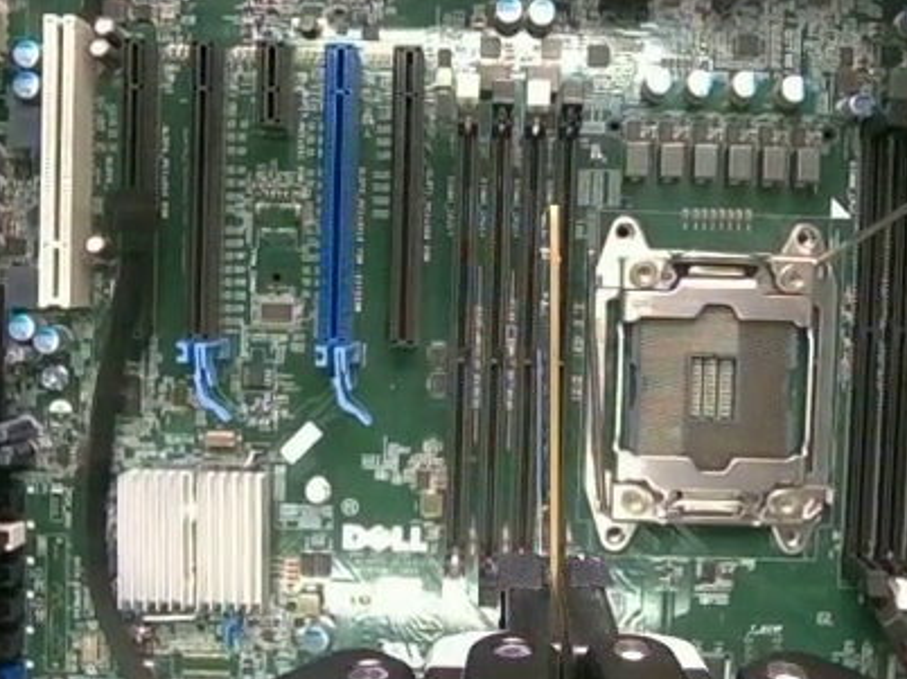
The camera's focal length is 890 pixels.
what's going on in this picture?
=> a gripper is holding a thin board edge-on over a green dell motherboard with memory slots, expansion slots and an open cpu socket.
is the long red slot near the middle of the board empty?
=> that slot is blue, and it's empty
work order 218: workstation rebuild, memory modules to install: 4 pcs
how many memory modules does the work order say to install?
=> 4 pcs
In the real world, how wide is the silver heatsink at (x=192, y=540) (centimeters)? Use a full sentence.
=> The silver heatsink at (x=192, y=540) has a width of 4.5 centimetres.
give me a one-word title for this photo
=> motherboard
